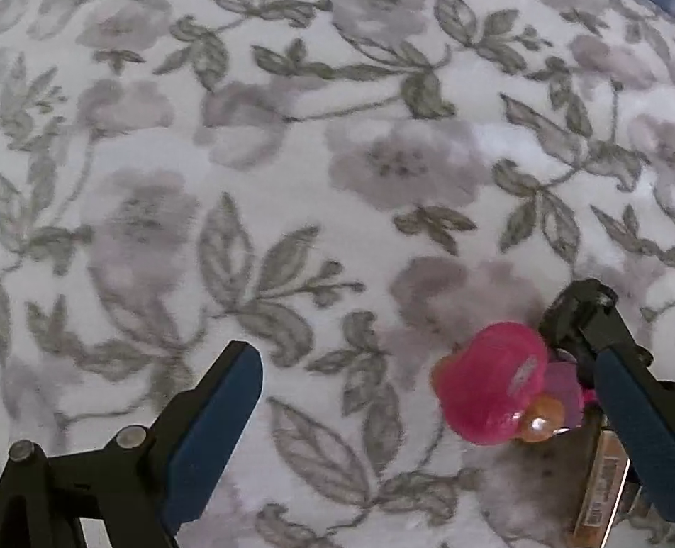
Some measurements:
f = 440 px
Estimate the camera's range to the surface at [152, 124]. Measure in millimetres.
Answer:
Approx. 205 millimeters.
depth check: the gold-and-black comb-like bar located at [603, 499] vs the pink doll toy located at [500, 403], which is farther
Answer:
The gold-and-black comb-like bar.
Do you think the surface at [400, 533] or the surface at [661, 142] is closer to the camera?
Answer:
The surface at [400, 533].
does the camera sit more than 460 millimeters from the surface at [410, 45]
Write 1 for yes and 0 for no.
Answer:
0
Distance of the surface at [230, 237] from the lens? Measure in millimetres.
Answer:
Approx. 191 millimeters.
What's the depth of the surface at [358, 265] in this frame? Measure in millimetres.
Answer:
Approx. 188 millimeters.
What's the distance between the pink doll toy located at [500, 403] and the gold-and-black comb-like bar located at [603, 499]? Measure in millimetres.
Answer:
Approx. 84 millimeters.
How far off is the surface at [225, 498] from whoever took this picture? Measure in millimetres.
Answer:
Approx. 167 millimeters.
